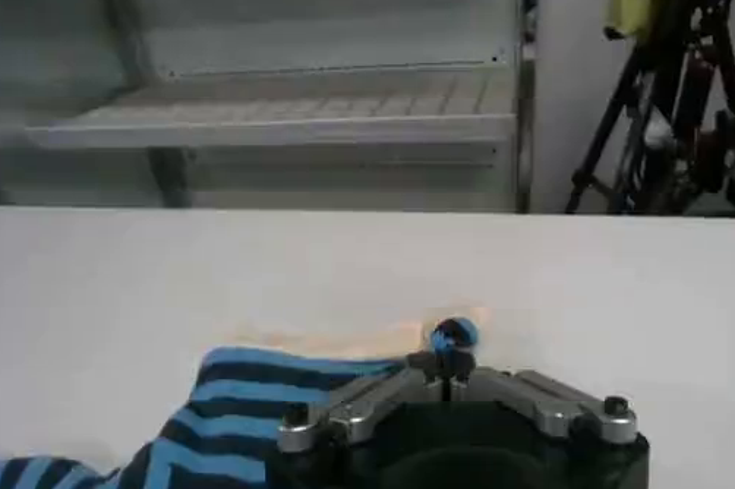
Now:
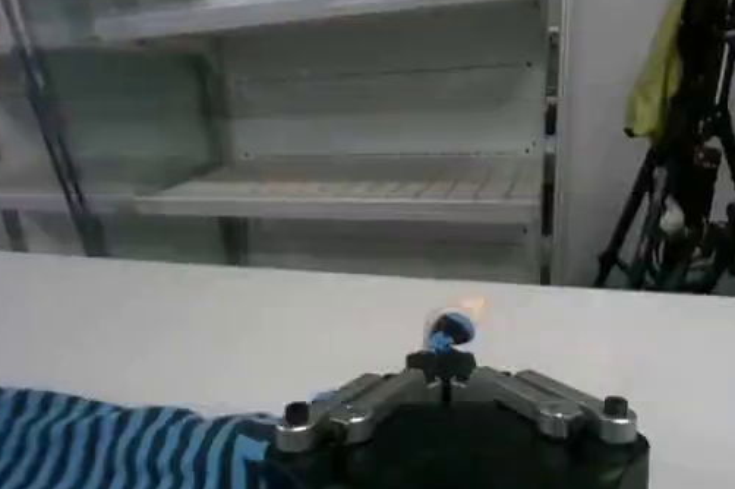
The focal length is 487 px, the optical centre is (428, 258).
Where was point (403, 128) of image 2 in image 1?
[352, 35]
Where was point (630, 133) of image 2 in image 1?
[611, 33]
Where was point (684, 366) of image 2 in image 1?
out of view
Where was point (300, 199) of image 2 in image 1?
[237, 123]
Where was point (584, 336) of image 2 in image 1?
[609, 281]
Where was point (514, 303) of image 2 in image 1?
[511, 241]
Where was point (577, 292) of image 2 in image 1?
[587, 222]
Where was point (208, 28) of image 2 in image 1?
out of view
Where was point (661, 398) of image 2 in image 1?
[729, 368]
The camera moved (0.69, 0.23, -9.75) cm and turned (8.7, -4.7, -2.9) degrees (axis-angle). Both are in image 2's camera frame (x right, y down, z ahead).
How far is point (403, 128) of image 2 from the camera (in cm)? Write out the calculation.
Match in image 1: (352, 35)
Lens distortion: small
Corrected for the turn = (352, 35) rotated by (-8.7, 4.7, 2.9) degrees = (404, 118)
Parallax in y = 118 - 128 = -10 px
Pixels from centre = 118 - 258 = -140 px
Depth = (focal length * move down - pixels from centre * move ahead) / parallax = (487 * 0.23 - (-140) * (-9.75)) / (-10) = (112.01 - 1365) / (-10) = -1252.99 / (-10) = 125.3 cm
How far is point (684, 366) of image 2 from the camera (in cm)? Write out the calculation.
Match in image 1: out of view, so can't triangulate
Depth ~ 31.5 cm
